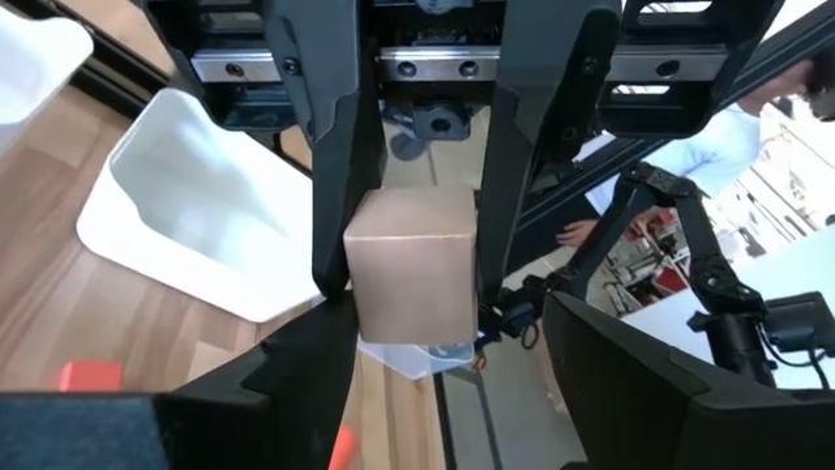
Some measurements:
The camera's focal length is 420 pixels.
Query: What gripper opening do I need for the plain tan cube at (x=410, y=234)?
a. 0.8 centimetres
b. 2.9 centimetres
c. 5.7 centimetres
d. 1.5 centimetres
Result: b. 2.9 centimetres
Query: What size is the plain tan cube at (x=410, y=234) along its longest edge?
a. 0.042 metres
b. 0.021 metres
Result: a. 0.042 metres
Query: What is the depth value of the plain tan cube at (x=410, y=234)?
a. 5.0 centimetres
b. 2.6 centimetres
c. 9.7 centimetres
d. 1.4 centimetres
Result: c. 9.7 centimetres
